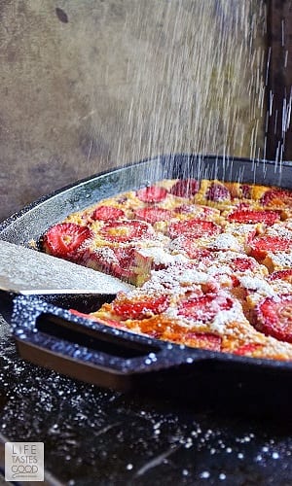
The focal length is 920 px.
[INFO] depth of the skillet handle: 0.45 m.
